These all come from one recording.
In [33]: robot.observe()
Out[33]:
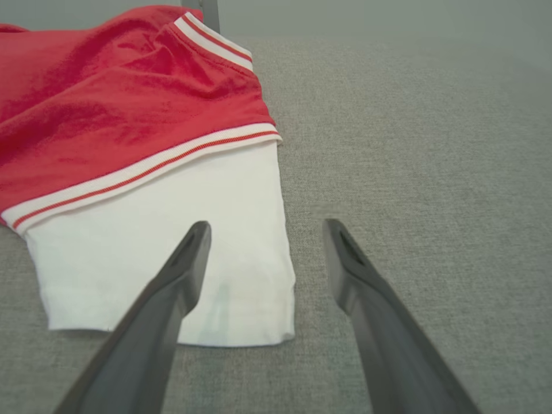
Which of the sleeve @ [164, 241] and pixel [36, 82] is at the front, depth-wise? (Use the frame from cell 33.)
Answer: The sleeve @ [164, 241].
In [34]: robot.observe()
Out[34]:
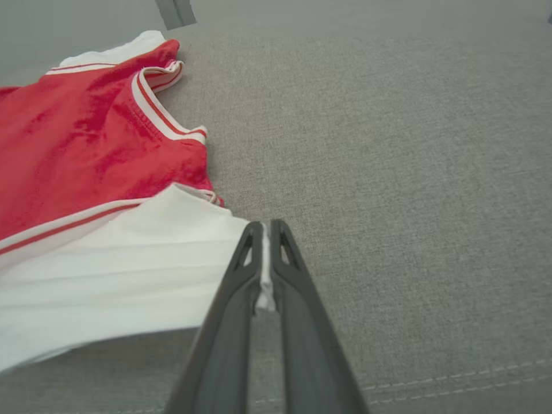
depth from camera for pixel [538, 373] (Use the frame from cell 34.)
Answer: 119mm.
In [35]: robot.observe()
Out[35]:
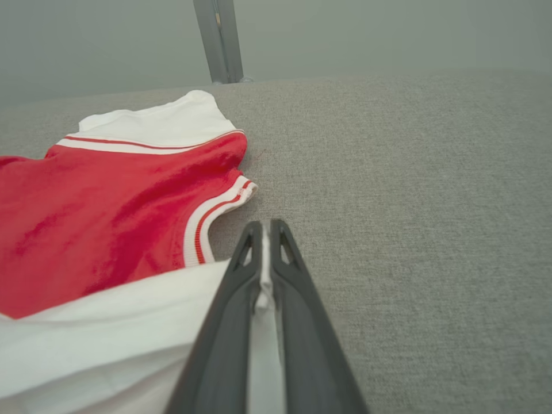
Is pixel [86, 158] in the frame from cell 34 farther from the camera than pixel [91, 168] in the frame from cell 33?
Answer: Yes.
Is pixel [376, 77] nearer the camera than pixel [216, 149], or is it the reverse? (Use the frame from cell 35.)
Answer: Pixel [216, 149].
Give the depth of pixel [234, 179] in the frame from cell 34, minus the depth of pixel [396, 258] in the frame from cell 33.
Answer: 42mm.
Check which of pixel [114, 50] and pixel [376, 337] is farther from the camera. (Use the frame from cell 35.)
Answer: Pixel [114, 50].
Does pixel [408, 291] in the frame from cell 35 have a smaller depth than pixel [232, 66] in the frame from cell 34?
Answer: Yes.
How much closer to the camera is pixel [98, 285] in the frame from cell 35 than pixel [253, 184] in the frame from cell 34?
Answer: 48mm.
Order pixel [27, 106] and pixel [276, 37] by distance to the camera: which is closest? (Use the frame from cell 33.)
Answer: Pixel [27, 106].
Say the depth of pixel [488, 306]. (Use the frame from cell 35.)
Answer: 146mm.
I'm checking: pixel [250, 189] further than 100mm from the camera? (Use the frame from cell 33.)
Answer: Yes.
